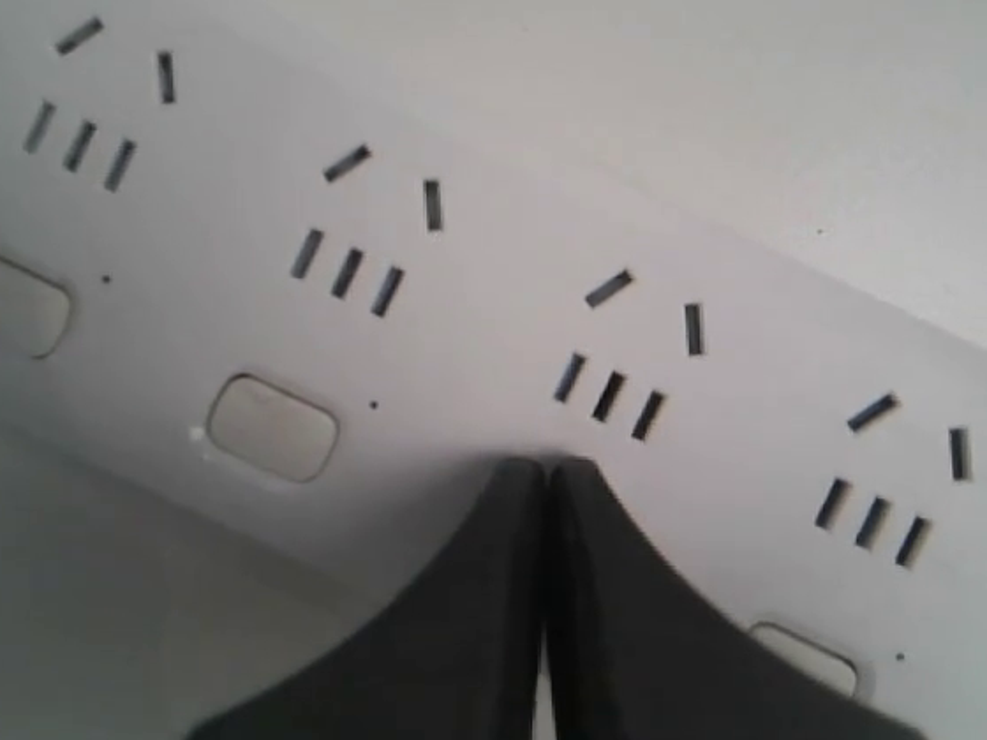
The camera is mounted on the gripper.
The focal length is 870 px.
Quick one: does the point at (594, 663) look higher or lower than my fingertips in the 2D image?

Lower

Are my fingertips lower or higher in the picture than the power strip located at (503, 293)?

Lower

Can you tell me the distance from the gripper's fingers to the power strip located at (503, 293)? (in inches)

Roughly 1.6in

